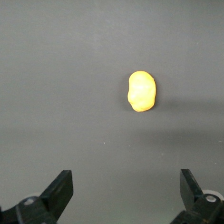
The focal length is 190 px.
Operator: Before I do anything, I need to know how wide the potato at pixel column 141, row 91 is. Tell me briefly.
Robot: Looks like 0.063m.
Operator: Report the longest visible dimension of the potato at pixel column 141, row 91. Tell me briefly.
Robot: 0.093m, roughly.
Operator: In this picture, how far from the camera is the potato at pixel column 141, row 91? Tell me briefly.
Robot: Approximately 0.414m.
